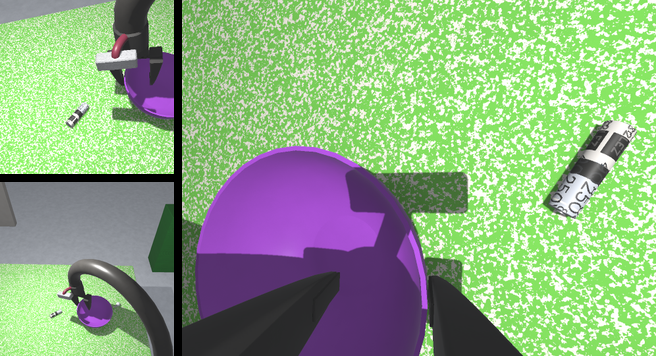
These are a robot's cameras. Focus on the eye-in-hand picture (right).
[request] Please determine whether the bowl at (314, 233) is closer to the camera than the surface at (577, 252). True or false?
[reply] False.
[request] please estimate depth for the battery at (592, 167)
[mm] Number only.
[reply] 142
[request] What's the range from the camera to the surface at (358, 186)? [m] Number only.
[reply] 0.182
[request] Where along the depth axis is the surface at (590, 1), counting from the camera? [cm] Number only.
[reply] 16.0
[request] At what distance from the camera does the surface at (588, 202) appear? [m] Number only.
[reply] 0.158
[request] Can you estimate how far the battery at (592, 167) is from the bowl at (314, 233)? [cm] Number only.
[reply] 22.6
